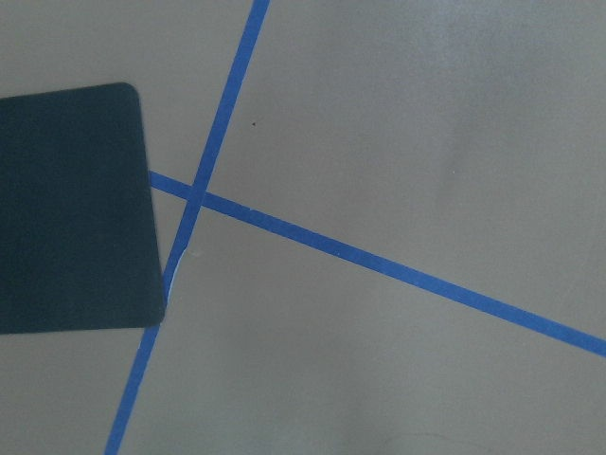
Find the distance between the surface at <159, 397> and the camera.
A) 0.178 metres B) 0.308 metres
B)
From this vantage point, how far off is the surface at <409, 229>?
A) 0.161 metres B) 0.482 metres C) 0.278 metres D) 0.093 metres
C)
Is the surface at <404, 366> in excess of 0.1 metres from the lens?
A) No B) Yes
B)
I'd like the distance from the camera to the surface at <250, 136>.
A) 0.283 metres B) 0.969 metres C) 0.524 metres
A)
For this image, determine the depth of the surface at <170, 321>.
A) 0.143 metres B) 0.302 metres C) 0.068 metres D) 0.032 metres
B)
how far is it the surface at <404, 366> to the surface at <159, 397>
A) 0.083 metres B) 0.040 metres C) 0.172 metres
C)
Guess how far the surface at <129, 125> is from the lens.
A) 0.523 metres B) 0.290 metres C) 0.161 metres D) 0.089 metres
B)
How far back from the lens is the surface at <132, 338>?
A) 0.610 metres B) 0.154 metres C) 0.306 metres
C)
